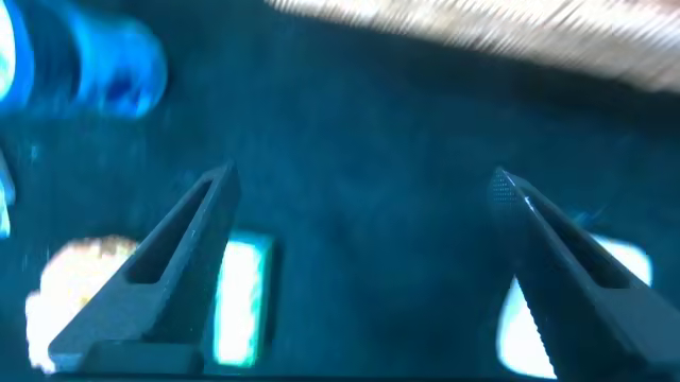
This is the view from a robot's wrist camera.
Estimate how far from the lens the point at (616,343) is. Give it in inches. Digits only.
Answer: 2.6
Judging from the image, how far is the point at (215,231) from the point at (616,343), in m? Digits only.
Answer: 0.098
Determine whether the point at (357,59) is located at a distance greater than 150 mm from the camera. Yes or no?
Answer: Yes
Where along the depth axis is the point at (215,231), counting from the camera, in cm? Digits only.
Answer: 10.1
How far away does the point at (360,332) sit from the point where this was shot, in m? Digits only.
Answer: 0.223
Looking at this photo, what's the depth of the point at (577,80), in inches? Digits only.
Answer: 7.0
